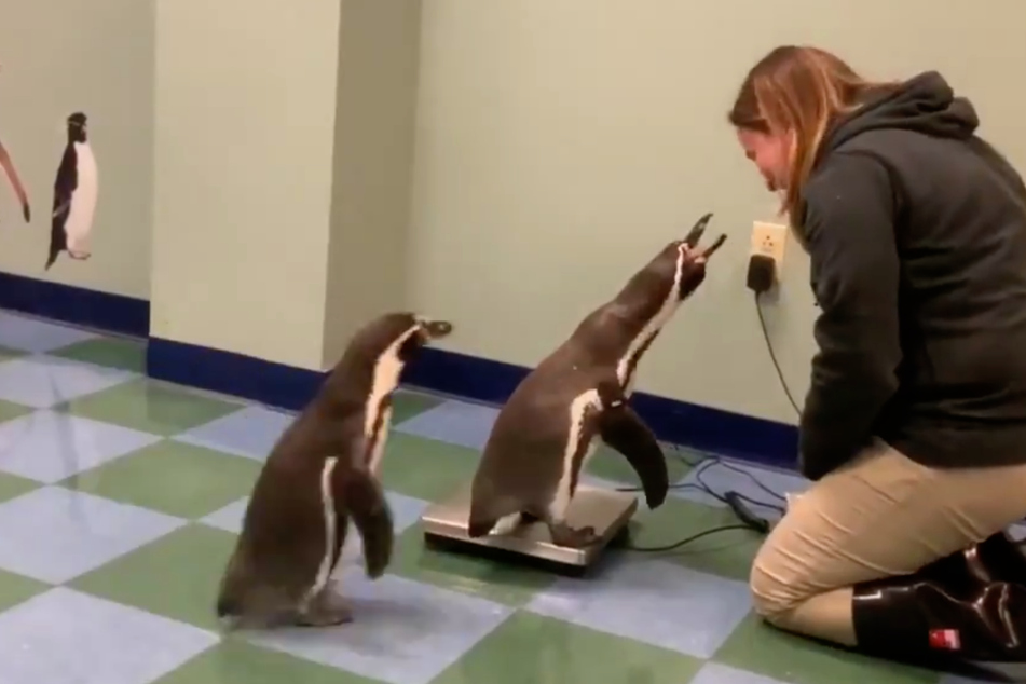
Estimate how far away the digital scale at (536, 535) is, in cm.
240.2
